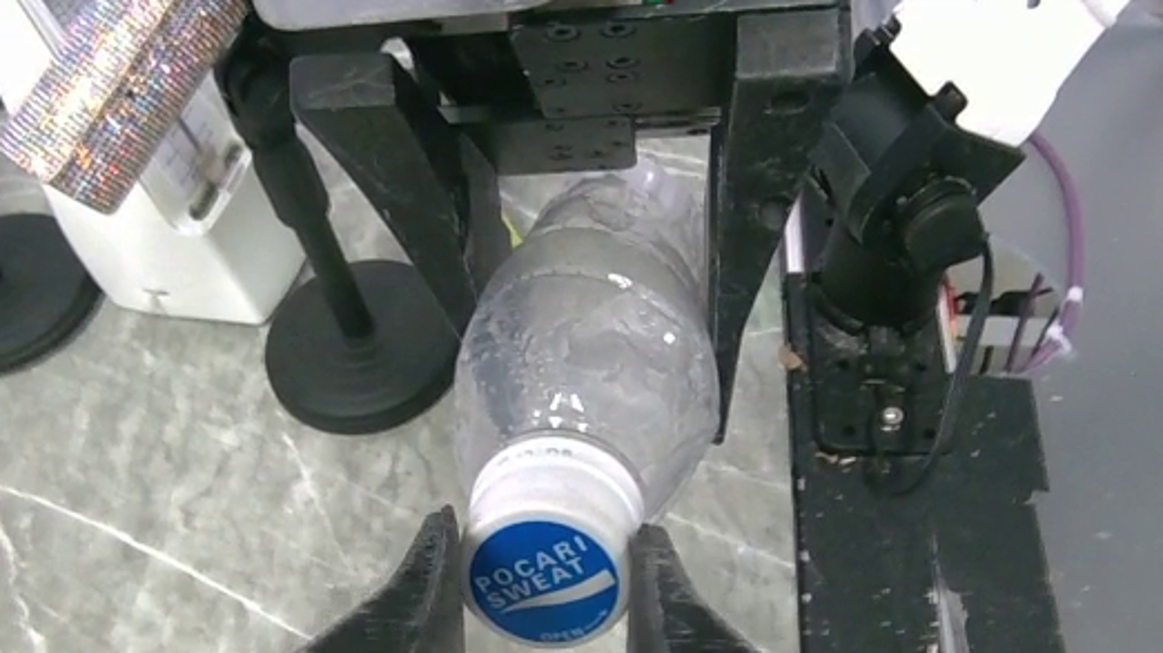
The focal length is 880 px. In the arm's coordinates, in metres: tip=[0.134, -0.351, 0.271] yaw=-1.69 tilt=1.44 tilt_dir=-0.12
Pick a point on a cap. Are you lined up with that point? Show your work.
Cap: at (542, 580)
Spot straight below the gripper: (564, 543)
Error right in the picture ≈ -0.001 m
Error up in the picture ≈ -0.019 m
Picture right, in the arm's axes = (cos(yaw), sin(yaw)) = (cos(-1.69), sin(-1.69)) = (-0.119, -0.993)
Picture up, in the arm's axes = (-sin(yaw), cos(yaw)) = (0.993, -0.119)
Move = error right × picture right + error up × picture up = -0.001 × (-0.119, -0.993) + (-0.019) × (0.993, -0.119) = (-0.019, 0.003) m
Target = tip + move = (0.134, -0.351) + (-0.019, 0.003) = (0.115, -0.348) m
Distance to move = √((-0.019)² + 0.003²) = 0.019 m
Lined up (within 0.02 m)? 0.019 < 0.02, so yes
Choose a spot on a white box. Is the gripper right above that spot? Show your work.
White box: at (201, 190)
Spot straight below the gripper: (564, 543)
Error right in the picture ≈ -0.209 m
Error up in the picture ≈ 0.279 m
Picture right, in the arm's axes = (cos(yaw), sin(yaw)) = (cos(-1.69), sin(-1.69)) = (-0.119, -0.993)
Picture up, in the arm's axes = (-sin(yaw), cos(yaw)) = (0.993, -0.119)
Move = error right × picture right + error up × picture up = -0.209 × (-0.119, -0.993) + 0.279 × (0.993, -0.119) = (0.302, 0.174) m
Target = tip + move = (0.134, -0.351) + (0.302, 0.174) = (0.436, -0.177) m
Distance to move = √(0.302² + 0.174²) = 0.349 m
Lined up (within 0.02 m)? 0.349 ≥ 0.02, so no
